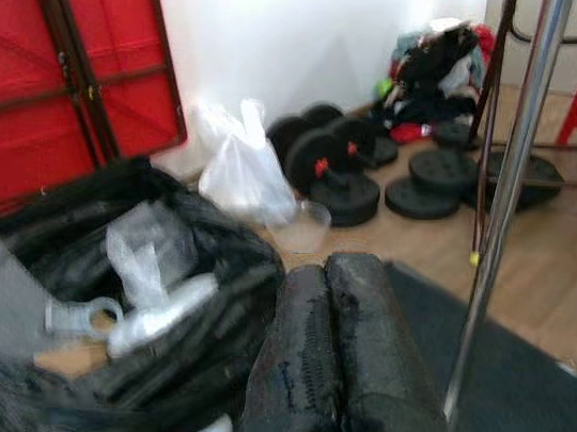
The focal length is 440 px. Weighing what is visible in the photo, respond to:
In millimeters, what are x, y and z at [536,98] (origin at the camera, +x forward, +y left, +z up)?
(310, -183, 86)

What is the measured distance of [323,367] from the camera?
6.7 centimetres

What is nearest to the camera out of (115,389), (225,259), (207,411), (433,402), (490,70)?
(433,402)

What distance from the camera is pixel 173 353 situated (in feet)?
2.039

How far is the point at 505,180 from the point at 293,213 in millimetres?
859

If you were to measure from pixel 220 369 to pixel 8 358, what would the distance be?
28.0 cm

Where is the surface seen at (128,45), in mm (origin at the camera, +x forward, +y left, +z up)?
(1046, 386, 414)

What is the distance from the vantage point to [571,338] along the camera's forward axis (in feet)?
2.765

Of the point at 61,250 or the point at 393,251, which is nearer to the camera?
the point at 61,250

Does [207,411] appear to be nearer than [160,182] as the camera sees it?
Yes

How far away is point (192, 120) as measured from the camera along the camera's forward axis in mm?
1277

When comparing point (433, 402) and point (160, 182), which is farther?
point (160, 182)

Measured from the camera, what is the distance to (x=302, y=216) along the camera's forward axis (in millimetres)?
1200

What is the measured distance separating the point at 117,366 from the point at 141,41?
0.795 meters

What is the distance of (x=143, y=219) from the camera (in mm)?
768

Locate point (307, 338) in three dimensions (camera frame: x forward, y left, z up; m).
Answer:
(0.071, -0.003, -0.020)

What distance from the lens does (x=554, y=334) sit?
33.51 inches

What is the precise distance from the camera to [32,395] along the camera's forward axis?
21.01 inches

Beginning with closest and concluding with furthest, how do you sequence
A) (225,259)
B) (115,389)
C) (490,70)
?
(115,389) < (225,259) < (490,70)

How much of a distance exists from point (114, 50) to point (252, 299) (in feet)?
2.326

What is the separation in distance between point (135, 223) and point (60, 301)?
0.575ft

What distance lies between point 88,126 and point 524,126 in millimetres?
973

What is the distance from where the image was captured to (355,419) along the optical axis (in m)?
0.063
